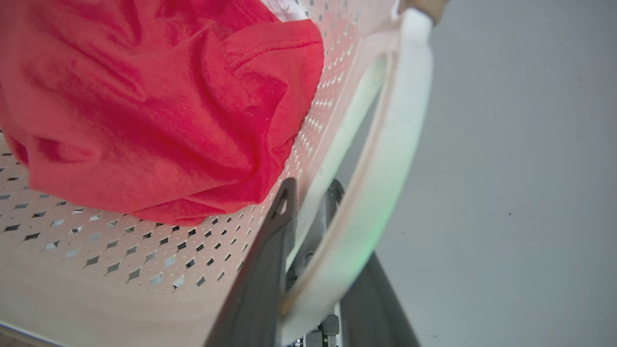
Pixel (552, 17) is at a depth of 35.7cm.
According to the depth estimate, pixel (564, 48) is 35.3cm from the camera.
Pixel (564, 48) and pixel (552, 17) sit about 5.4cm from each other.
